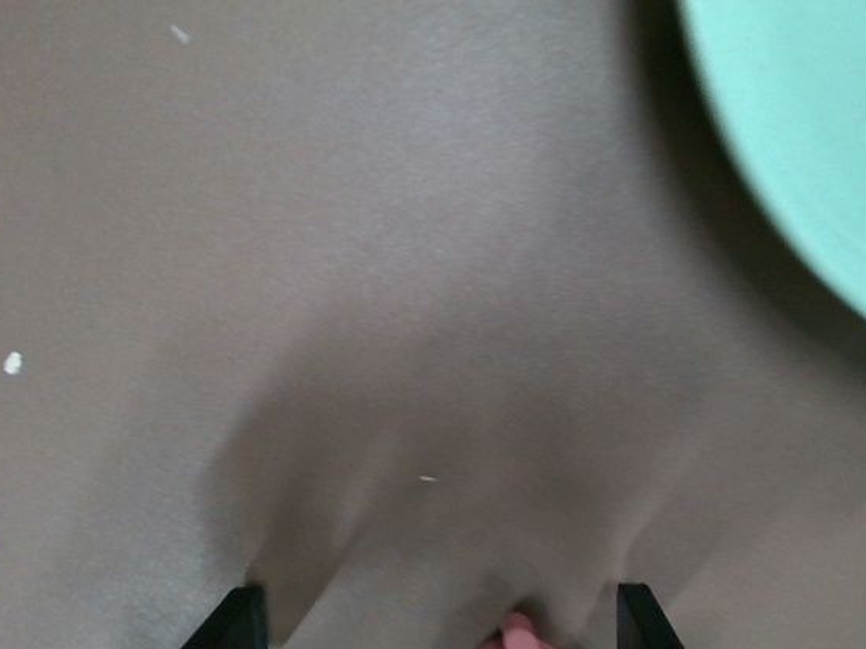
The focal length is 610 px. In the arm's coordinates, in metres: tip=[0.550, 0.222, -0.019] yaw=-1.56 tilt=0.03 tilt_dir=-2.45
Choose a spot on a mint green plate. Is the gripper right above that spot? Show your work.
Mint green plate: at (843, 100)
Where the gripper would land: (441, 596)
Gap right in the picture ≈ 0.091 m
Gap up in the picture ≈ 0.123 m
Picture right, in the arm's axes = (cos(yaw), sin(yaw)) = (cos(-1.56), sin(-1.56)) = (0.011, -1.000)
Picture up, in the arm's axes = (-sin(yaw), cos(yaw)) = (1.000, 0.011)
Move = gap right × picture right + gap up × picture up = 0.091 × (0.011, -1.000) + 0.123 × (1.000, 0.011) = (0.124, -0.090) m
Goal = tip + move = (0.550, 0.222) + (0.124, -0.090) = (0.674, 0.132) m
Length of the move = √(0.124² + (-0.090)²) = 0.153 m
Lined up (within 0.02 m)? 0.153 ≥ 0.02, so no
